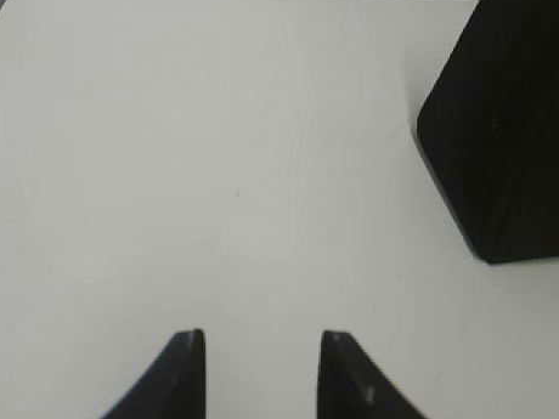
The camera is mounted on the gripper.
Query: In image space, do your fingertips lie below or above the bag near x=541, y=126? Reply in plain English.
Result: In the 2D image, the fingertips are below the bag near x=541, y=126.
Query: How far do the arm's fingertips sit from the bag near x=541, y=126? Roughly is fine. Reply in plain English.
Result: About 32 centimetres from the bag near x=541, y=126.
